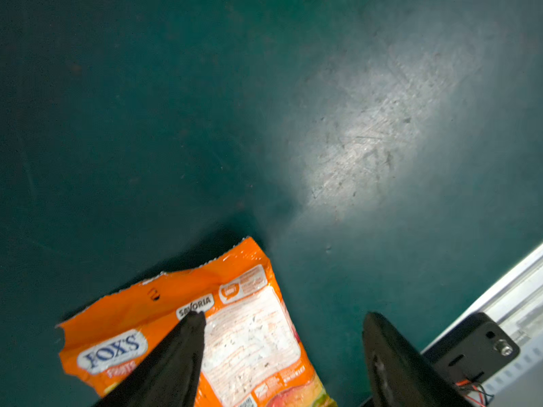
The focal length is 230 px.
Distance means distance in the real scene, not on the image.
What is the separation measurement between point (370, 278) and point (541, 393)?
0.667ft

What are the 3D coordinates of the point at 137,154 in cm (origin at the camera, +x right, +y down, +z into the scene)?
(-6.7, -2.3, 11.9)

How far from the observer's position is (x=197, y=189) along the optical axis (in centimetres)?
12.8

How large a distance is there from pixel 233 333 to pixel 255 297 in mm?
27

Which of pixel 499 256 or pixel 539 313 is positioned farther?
pixel 539 313

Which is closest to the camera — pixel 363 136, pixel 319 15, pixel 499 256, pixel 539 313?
pixel 319 15

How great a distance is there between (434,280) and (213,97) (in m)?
0.195

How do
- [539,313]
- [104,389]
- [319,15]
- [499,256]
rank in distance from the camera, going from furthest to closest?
[539,313] → [499,256] → [104,389] → [319,15]

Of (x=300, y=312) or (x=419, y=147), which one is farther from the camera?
(x=300, y=312)

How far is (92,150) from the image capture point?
0.116 meters

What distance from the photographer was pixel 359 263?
0.515 feet

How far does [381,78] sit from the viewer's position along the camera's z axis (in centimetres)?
11.5

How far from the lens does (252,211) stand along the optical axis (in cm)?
13.6

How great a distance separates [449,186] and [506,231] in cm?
6.9

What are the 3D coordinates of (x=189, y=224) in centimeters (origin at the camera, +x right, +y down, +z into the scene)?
(-4.7, 1.1, 13.5)

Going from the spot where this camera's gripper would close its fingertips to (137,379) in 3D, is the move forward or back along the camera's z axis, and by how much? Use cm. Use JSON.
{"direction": "back", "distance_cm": 2.8}

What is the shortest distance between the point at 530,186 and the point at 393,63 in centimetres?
13.5

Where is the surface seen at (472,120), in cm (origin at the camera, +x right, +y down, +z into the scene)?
(12.0, -4.6, 12.7)

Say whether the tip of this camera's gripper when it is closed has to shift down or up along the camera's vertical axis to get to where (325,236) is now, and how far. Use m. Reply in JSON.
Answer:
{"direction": "up", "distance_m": 0.028}

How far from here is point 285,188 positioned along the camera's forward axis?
0.433 ft

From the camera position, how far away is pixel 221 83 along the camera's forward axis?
0.110 metres

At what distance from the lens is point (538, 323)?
19.1cm

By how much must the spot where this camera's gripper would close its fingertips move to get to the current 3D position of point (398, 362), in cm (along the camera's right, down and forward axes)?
(3.2, -0.3, -2.9)

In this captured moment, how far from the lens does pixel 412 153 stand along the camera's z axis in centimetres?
13.1

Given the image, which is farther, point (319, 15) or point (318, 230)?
point (318, 230)

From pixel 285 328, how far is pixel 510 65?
0.196 m

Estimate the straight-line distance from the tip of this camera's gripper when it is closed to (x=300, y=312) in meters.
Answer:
0.079
